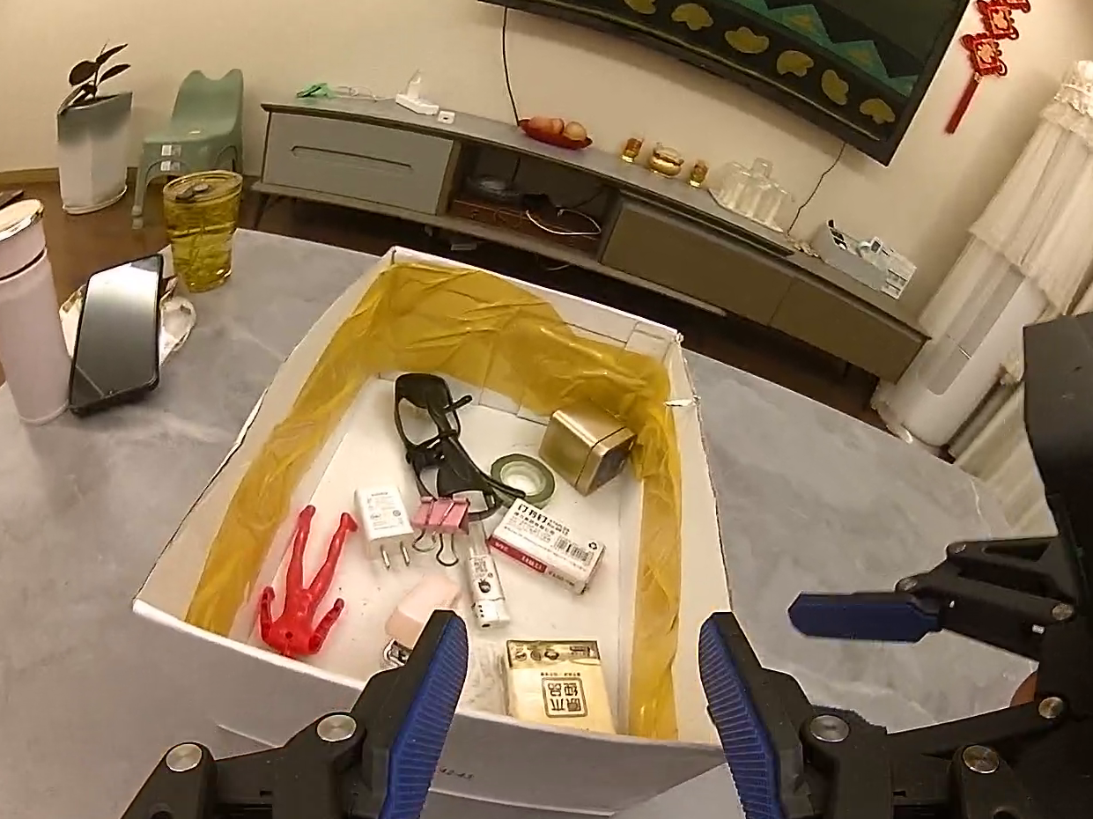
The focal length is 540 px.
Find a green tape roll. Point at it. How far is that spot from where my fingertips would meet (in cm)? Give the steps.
Where the fingertips would meet: pixel (580, 623), depth ≈ 13.1 cm
Green tape roll: pixel (520, 478), depth ≈ 40.0 cm
Forward = object depth - fingertip depth = 40.0 - 13.1 = 26.9 cm
Right of the fingertips ≈ -4.5 cm
Down from the fingertips ≈ -3.8 cm
Total distance = √(forward² + right² + down²) = √(26.9² + (-4.5)² + (-3.8)²) = 27.5 cm
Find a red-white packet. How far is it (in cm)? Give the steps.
Location: (550, 559)
Opposite edges: (500, 520), (593, 570)
Apparent size = √((593 - 500)² + (570 - 520)²) = 106 px
Actual size ≈ 6.9 cm
Distance from the camera = focal length · actual size / apparent size = 540 · 6.9 / 106 = 35.2 cm
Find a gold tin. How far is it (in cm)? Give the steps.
Location: (587, 449)
Opposite edges: (560, 476), (608, 416)
Apparent size = √((608 - 560)² + (476 - 416)²) = 77 px
Actual size ≈ 5.8 cm
Distance from the camera = focal length · actual size / apparent size = 540 · 5.8 / 77 = 40.7 cm
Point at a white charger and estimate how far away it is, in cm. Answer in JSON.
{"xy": [379, 516], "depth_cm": 31.4}
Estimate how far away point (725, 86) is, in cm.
137.0
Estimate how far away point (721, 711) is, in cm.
9.8
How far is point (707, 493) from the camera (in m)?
0.270
